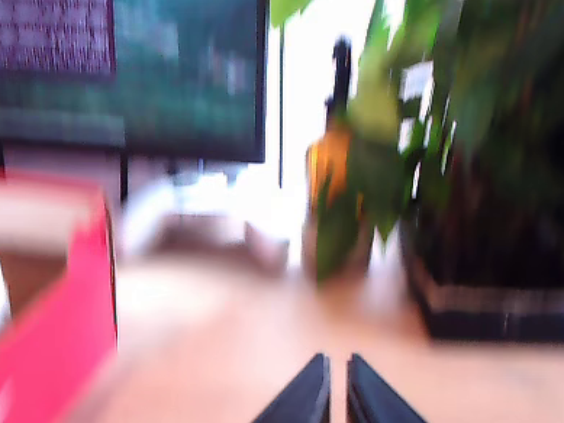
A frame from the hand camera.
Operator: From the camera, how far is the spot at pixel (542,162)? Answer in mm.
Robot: The spot at pixel (542,162) sits about 440mm away.
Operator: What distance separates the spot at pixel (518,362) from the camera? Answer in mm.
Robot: I'd say 434mm.
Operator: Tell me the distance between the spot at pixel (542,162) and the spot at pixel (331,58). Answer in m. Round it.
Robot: Looks like 0.18m.
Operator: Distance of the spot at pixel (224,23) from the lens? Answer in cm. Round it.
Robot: It's about 43cm away.
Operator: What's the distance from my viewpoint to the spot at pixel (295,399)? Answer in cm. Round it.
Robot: Its depth is about 11cm.
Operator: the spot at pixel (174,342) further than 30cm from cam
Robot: yes
